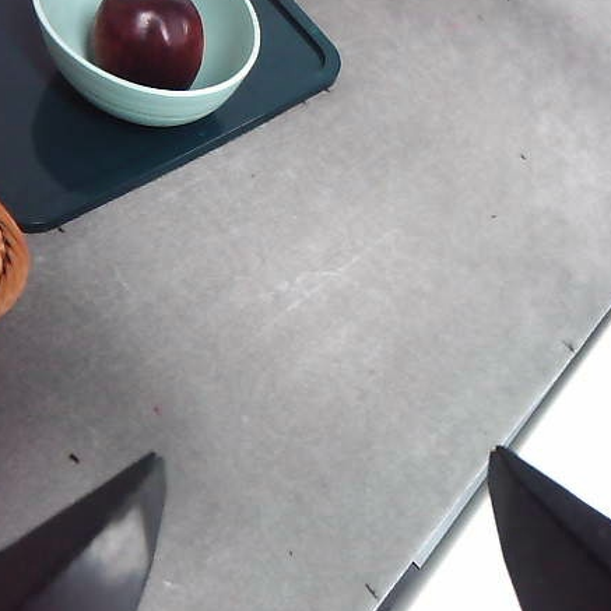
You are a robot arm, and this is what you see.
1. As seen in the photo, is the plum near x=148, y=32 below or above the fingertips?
In the photo, the plum near x=148, y=32 is above the fingertips.
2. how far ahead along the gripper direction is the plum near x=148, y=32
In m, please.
About 0.266 metres, forward only.
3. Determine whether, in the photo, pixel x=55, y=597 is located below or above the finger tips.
Pixel x=55, y=597 appears below the finger tips in the photo.
